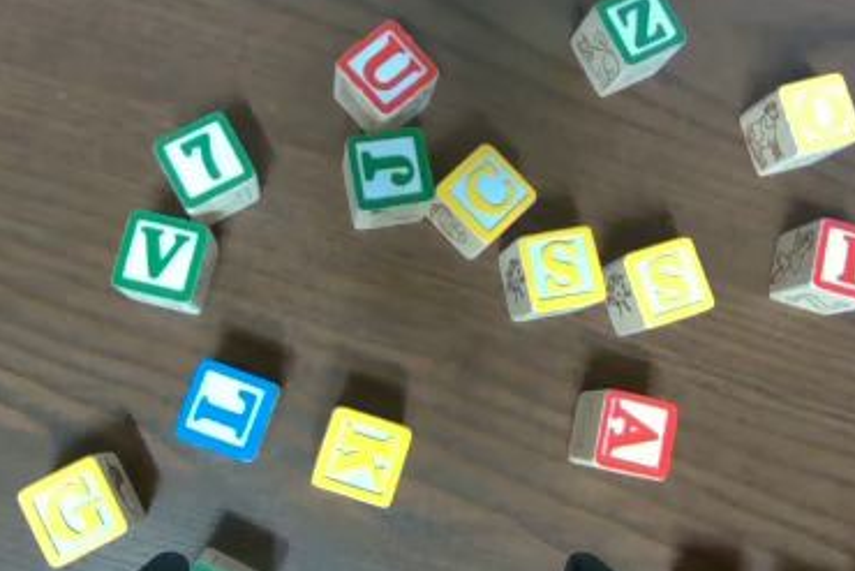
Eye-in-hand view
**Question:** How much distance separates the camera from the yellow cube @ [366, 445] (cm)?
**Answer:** 27.4 cm

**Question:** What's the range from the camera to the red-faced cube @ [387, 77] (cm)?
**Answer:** 29.1 cm

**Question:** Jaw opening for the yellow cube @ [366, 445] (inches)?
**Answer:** 1.2 in

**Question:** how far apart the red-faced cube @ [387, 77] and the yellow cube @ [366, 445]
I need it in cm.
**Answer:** 14.1 cm

